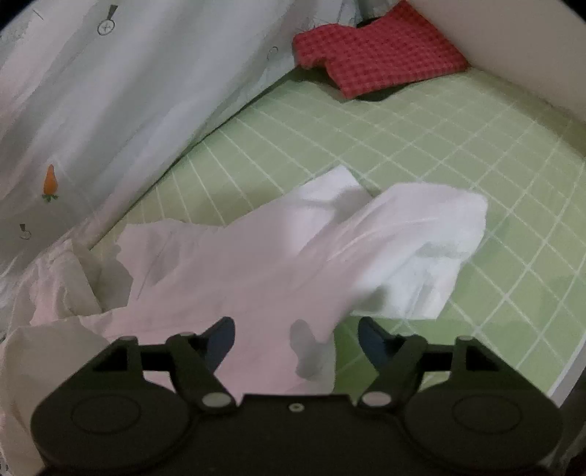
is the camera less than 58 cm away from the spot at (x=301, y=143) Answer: Yep.
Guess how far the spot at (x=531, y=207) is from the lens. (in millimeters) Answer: 195 mm.
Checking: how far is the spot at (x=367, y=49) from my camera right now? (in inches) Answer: 13.9 in.
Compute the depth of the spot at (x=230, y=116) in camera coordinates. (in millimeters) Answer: 470 mm.
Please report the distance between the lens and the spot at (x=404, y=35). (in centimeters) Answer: 34.6 cm.
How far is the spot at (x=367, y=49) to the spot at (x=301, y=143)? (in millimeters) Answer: 231 mm.
